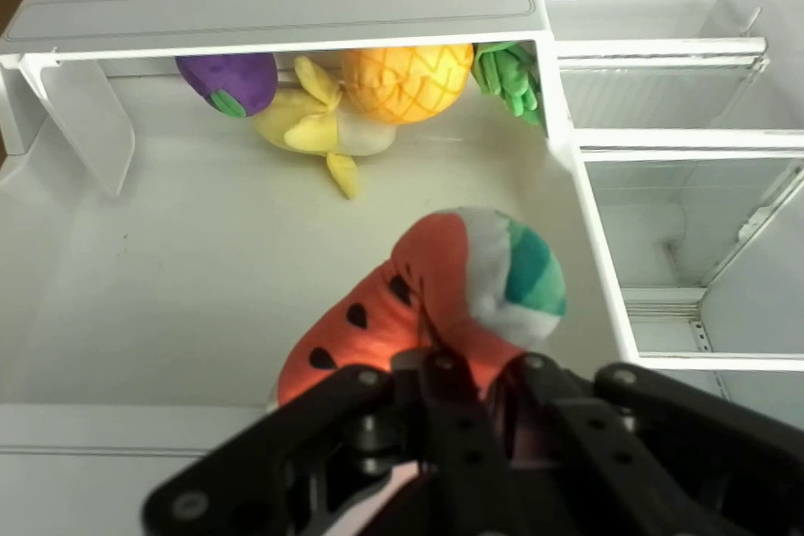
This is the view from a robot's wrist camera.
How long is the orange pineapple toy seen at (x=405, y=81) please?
0.088m.

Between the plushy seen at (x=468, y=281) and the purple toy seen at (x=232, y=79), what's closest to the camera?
The plushy.

